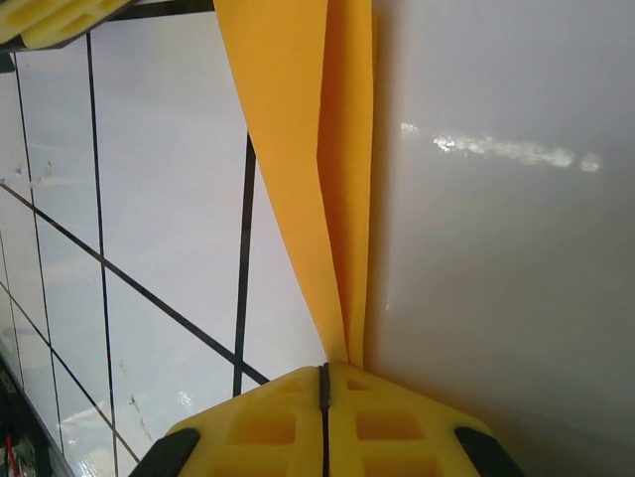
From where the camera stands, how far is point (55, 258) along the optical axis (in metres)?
0.229

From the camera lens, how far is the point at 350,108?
0.076 m

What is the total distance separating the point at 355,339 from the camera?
0.087 m

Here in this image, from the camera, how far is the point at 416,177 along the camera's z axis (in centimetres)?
7.3

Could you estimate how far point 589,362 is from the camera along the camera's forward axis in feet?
0.197

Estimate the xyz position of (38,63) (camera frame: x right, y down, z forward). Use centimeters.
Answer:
(-13.8, -8.8, 19.1)

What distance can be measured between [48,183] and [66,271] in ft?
0.163

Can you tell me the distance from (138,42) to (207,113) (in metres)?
0.044

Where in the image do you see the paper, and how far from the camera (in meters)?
[297,119], 0.084 meters

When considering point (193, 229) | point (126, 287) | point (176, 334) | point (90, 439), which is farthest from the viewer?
point (90, 439)

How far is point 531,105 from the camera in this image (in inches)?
2.33

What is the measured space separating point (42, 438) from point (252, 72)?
39.6 cm

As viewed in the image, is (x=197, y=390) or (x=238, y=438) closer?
(x=238, y=438)

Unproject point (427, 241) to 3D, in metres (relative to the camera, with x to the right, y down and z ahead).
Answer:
(0.021, 0.000, 0.074)

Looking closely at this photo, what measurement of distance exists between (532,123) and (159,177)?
0.115 m

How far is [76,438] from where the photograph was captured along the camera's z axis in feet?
0.891

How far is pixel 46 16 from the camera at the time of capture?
8.6 centimetres

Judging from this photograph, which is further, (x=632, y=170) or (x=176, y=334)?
(x=176, y=334)
